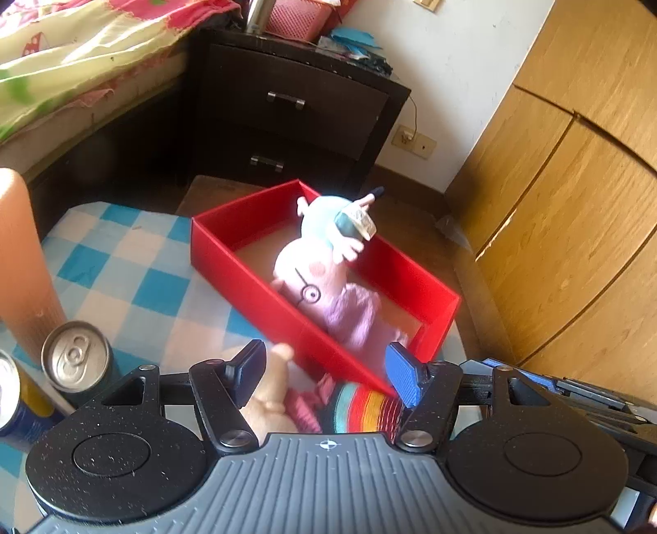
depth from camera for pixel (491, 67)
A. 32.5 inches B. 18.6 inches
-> A. 32.5 inches
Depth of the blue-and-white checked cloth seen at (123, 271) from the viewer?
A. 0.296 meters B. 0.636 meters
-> A. 0.296 meters
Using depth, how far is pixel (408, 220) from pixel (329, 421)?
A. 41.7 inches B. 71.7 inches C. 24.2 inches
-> A. 41.7 inches
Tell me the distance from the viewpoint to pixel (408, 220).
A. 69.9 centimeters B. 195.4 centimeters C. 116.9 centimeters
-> C. 116.9 centimeters
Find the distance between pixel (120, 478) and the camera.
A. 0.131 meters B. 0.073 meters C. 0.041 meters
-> C. 0.041 meters
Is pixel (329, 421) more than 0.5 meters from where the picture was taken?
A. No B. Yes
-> A. No
